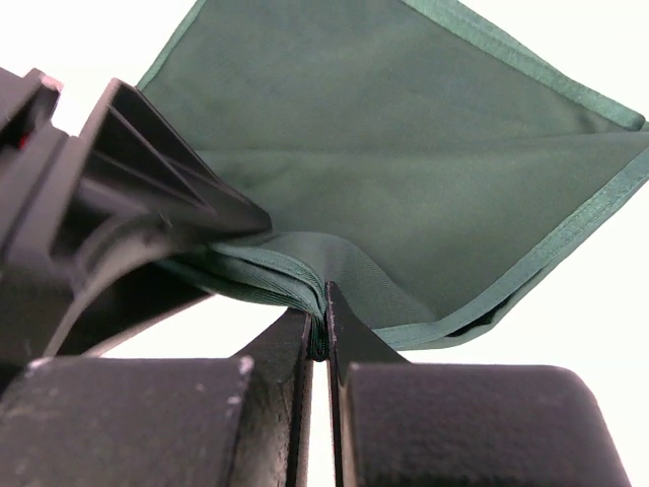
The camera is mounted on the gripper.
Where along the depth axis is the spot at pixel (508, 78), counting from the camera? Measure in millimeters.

195 millimeters

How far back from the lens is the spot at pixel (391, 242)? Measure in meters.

0.197 meters

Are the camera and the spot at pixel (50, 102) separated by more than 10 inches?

no

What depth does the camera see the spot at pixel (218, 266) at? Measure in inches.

6.3 inches

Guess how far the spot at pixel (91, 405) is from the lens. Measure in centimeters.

3.1 centimeters

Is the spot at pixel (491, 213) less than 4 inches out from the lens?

no

